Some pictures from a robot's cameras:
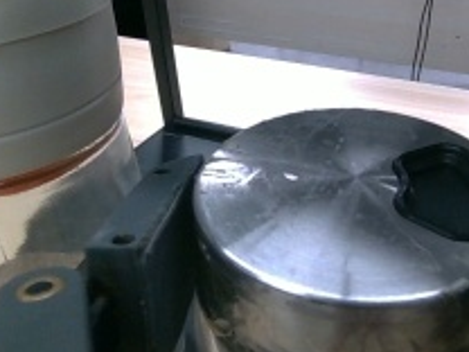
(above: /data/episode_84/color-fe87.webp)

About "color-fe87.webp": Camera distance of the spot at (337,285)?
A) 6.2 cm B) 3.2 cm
A

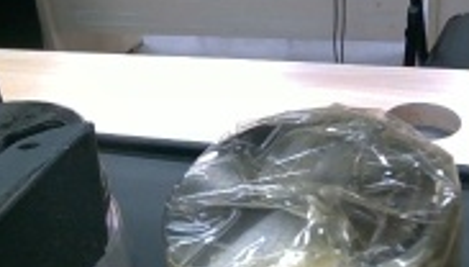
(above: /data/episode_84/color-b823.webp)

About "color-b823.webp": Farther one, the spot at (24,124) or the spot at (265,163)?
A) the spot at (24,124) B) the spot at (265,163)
A

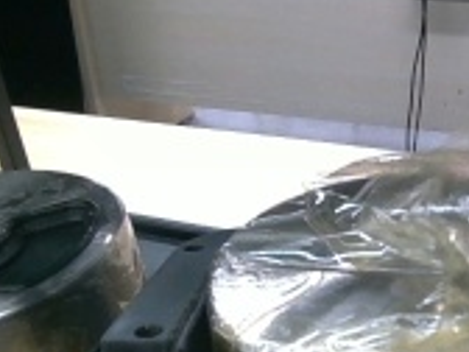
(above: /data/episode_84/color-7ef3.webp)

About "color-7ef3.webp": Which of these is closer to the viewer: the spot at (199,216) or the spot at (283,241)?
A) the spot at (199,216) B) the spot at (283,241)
B

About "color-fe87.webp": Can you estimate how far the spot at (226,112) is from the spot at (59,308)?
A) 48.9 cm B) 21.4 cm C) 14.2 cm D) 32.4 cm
D

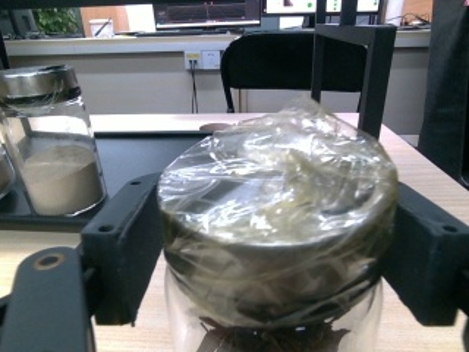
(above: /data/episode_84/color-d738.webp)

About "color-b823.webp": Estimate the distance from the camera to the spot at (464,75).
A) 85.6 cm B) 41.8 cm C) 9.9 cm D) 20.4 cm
B

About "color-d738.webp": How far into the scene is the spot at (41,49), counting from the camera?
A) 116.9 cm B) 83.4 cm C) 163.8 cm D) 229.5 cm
C

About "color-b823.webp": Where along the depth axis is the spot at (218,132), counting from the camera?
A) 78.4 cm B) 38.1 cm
B

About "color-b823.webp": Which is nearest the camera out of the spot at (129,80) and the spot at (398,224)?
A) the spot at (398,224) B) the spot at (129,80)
A

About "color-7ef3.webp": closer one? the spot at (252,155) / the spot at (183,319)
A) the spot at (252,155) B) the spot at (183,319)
B

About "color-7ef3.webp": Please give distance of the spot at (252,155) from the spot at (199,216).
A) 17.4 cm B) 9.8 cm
B

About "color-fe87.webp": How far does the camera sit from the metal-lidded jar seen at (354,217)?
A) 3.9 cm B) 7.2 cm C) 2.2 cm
B

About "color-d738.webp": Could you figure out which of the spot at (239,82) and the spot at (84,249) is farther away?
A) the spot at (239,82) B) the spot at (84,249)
A

